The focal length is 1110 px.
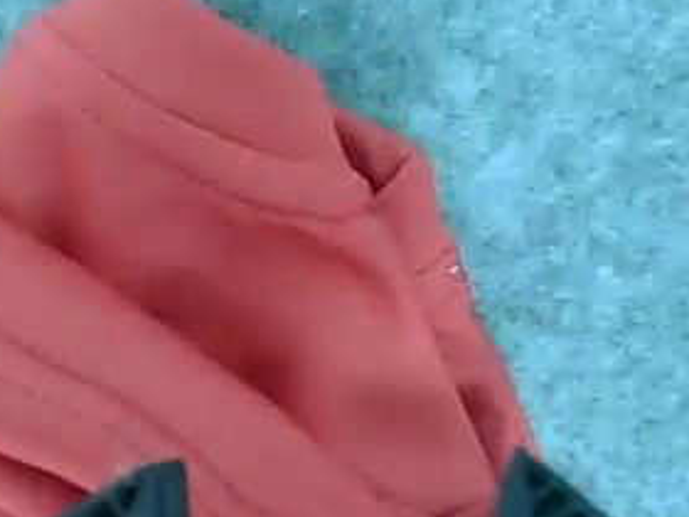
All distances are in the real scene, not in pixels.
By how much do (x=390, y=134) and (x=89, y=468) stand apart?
0.255 ft

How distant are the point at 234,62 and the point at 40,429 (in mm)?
67

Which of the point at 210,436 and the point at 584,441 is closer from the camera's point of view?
the point at 210,436

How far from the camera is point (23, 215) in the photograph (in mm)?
182

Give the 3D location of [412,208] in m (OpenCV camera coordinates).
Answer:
(0.011, -0.009, 0.190)

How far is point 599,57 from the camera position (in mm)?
203

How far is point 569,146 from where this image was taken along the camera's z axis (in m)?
0.20

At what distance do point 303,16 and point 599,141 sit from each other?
57mm

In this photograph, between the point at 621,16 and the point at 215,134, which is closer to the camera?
the point at 215,134

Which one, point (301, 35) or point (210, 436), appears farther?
point (301, 35)

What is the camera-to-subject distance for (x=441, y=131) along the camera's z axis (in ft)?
0.66

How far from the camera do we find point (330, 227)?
0.609ft

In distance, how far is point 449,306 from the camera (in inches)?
7.57

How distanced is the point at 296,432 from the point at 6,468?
0.04 meters

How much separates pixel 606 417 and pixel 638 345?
1.4 cm

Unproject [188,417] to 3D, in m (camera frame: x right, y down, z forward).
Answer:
(-0.024, 0.024, 0.167)

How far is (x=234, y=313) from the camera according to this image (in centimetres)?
18.4

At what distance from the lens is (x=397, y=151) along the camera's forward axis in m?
0.19

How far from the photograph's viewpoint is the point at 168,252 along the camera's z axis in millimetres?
185

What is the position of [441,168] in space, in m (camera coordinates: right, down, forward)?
(0.017, -0.016, 0.202)

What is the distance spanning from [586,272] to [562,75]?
3.5 cm
